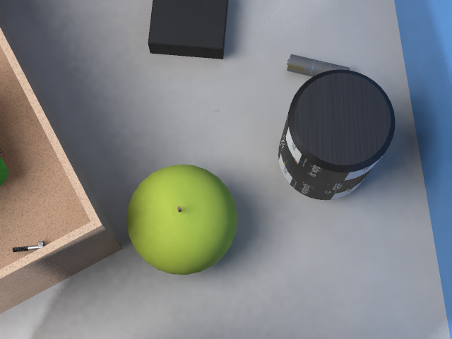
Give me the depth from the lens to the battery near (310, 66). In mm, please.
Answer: The depth at the battery near (310, 66) is 681 mm.
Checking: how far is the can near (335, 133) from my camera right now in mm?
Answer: From the lens, the can near (335, 133) is about 569 mm away.
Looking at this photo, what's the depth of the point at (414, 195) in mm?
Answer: Along the camera's viewing axis, the point at (414, 195) is 672 mm out.
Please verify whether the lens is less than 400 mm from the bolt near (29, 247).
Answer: no
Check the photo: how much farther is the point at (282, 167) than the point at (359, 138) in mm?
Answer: From the viewpoint, the point at (282, 167) is farther than the point at (359, 138) by approximately 94 mm.
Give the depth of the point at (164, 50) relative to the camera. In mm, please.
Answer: The distance from the camera to the point at (164, 50) is 687 mm.
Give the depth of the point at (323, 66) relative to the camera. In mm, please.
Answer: From where the picture was taken, the point at (323, 66) is about 681 mm away.
